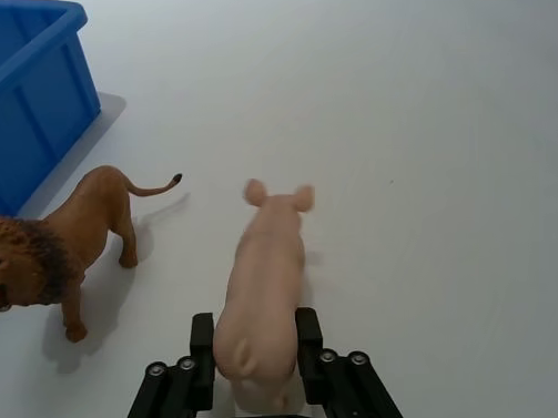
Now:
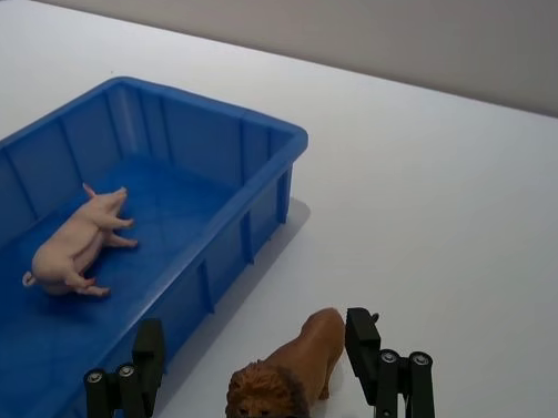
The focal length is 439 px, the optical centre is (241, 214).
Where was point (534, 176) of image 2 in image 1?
[349, 30]
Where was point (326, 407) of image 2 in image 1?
[134, 276]
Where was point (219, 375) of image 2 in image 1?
hidden
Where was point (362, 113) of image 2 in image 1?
[183, 4]
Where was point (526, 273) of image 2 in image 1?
[338, 113]
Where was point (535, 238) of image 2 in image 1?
[347, 82]
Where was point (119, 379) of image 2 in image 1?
on the gripper
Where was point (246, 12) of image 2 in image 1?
out of view
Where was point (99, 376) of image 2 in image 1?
on the gripper
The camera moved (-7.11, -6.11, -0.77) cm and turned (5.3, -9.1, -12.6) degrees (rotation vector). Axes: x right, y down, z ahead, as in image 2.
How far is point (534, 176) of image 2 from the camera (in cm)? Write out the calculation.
Same point in image 1: (349, 30)
Lens distortion: small
Without the rotation = (349, 30) rotated by (-5.3, 9.1, 12.6) degrees = (456, 103)
Shift in x = 456 − 534 = -78 px
Pixels from centre = 456 − 241 = 215 px
Depth = (focal length × move right − pixels from centre × move ahead) / shift = (439 × (-7.11) − 215 × (-0.77)) / (-78) = (-3121.29 − (-165.55)) / (-78) = -2955.74 / (-78) = 37.9 cm
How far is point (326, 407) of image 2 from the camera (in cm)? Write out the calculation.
Same point in image 1: (134, 276)
Lens distortion: small
Without the rotation = (134, 276) rotated by (-5.3, 9.1, 12.6) degrees = (189, 298)
Shift in x = 189 − 326 = -137 px
Pixels from centre = 189 − 241 = -52 px
Depth = (focal length × move right − pixels from centre × move ahead) / shift = (439 × (-7.11) − (-52) × (-0.77)) / (-137) = (-3121.29 − 40.04) / (-137) = -3161.33 / (-137) = 23.1 cm
